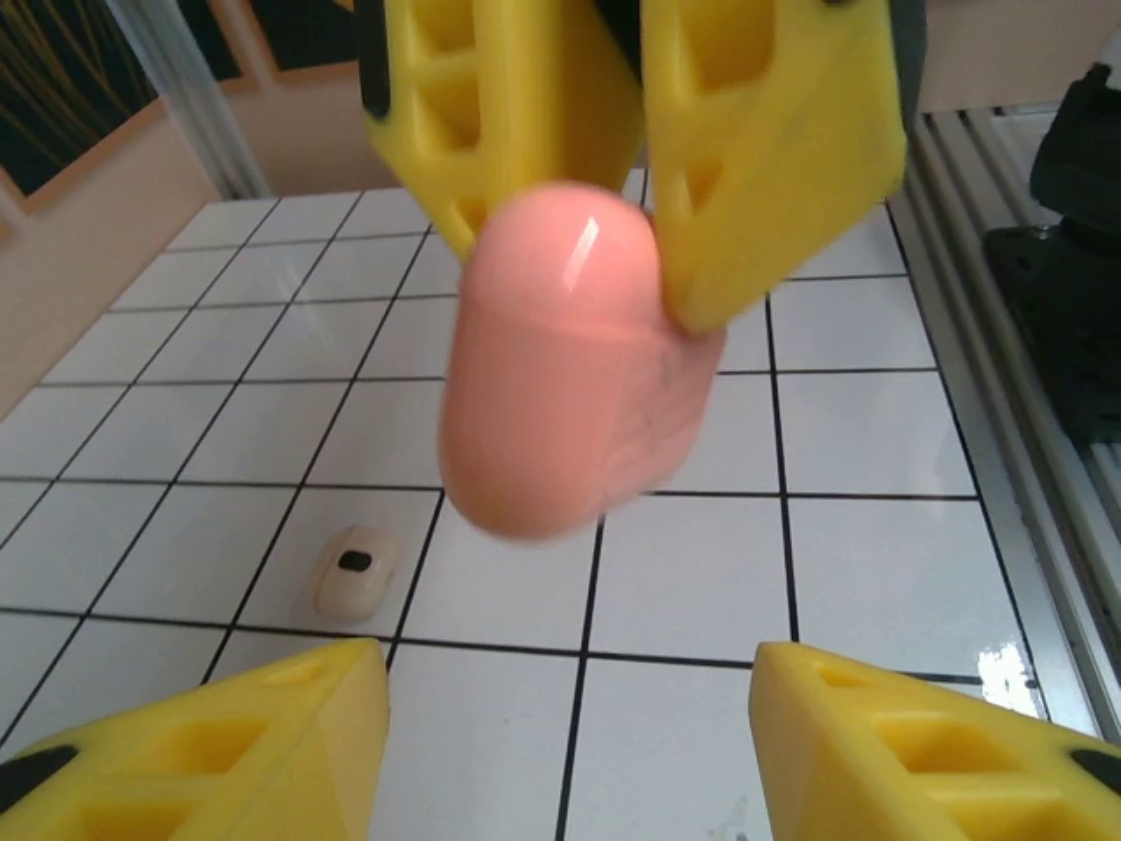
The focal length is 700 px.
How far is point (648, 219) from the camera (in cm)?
8.2
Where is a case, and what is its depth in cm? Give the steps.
Position in the image: (552, 368)
Endpoints: (559, 535), (611, 192)
Size in the image = √((611 − 559)² + (535 − 192)²) = 347 px
Physical size ≈ 4.0 cm
Depth = focal length × physical size / size in the image = 700 × 4.0 / 347 = 8.1 cm
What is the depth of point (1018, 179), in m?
0.554
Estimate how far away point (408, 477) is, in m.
0.440
